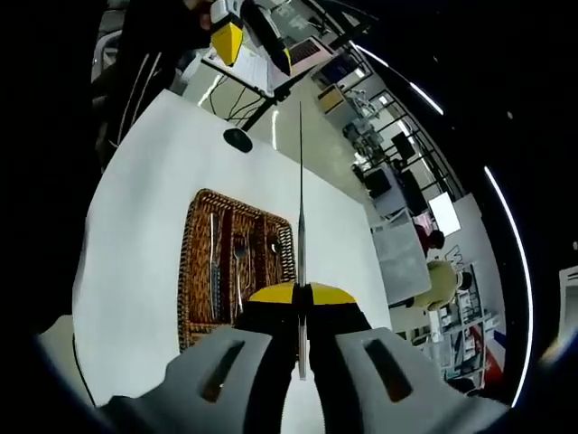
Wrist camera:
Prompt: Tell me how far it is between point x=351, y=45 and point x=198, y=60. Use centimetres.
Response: 608.9 centimetres

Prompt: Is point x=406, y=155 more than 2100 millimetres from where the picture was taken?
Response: yes

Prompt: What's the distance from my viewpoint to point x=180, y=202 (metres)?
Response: 0.341 metres

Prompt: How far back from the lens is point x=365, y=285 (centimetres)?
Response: 74.6 centimetres

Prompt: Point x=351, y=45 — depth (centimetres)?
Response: 442.1 centimetres

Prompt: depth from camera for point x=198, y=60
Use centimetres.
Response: 67.8 centimetres

